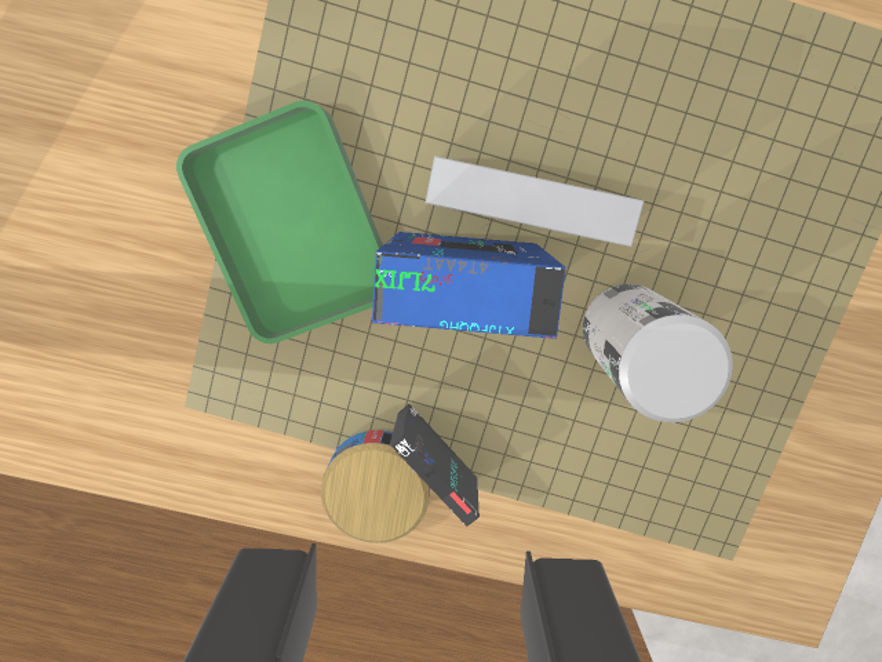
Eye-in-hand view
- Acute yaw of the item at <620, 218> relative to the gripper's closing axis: 9°
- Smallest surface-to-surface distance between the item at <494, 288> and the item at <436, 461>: 9.5 centimeters
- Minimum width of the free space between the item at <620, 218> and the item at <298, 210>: 4.5 centimeters
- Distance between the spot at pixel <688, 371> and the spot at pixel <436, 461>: 19.0 centimeters
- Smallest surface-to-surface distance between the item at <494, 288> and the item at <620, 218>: 1.5 centimeters
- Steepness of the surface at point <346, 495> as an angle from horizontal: 0°
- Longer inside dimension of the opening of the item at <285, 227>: 14.4 centimeters
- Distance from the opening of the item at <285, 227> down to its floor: 2.0 centimeters
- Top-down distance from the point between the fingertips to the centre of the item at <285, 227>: 12.3 centimeters
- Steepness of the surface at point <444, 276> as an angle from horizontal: 0°
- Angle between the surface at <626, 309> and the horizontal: 90°
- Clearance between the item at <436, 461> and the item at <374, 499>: 0.6 centimeters
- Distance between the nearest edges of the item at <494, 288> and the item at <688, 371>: 4.4 centimeters
